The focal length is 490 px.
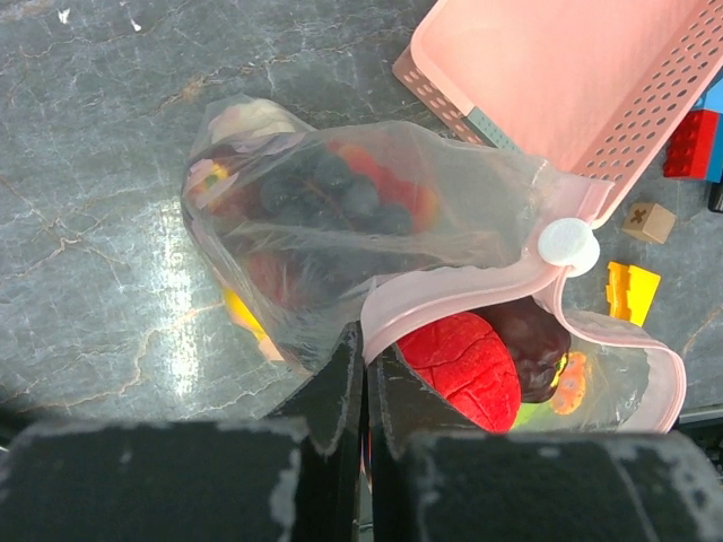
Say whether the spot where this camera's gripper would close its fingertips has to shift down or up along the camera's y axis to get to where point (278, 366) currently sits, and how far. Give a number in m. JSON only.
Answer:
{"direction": "down", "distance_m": 0.064}

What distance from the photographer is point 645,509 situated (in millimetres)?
30

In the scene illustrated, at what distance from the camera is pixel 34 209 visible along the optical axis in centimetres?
36.8

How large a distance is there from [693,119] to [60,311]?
584mm

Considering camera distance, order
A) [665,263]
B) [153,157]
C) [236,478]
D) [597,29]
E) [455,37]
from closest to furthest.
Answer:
[236,478]
[153,157]
[455,37]
[597,29]
[665,263]

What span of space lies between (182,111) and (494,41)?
26.9 cm

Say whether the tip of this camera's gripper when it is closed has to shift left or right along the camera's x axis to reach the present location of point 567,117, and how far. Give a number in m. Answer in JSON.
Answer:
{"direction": "right", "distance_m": 0.191}

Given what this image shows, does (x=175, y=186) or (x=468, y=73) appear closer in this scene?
(x=175, y=186)

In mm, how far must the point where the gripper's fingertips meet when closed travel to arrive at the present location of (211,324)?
291

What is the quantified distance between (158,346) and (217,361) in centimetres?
4.9

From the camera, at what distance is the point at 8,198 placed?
36.4cm

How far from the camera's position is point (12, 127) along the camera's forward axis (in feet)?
1.173

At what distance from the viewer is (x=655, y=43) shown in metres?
0.459

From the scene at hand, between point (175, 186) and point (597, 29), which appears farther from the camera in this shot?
point (597, 29)

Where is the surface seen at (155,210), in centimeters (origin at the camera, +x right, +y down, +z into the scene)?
(-16.2, -4.7, 38.7)

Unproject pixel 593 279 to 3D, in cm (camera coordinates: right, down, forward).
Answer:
(23.4, 0.9, 48.6)

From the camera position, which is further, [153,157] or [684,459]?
[153,157]

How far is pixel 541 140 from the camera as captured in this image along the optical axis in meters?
0.447

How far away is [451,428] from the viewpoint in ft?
0.243

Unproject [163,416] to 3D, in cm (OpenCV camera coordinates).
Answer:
(-16.6, 12.2, 41.3)

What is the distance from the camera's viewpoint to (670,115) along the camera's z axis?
0.390 metres

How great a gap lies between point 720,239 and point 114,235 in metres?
0.596

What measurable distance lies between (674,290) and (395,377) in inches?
20.78

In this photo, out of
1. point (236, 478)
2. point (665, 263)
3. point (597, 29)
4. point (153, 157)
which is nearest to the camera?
point (236, 478)

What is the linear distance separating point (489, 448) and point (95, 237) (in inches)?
16.15

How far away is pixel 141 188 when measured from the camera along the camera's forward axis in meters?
0.383

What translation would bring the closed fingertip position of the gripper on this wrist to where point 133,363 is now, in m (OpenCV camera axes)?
(-0.187, 0.056, 0.252)
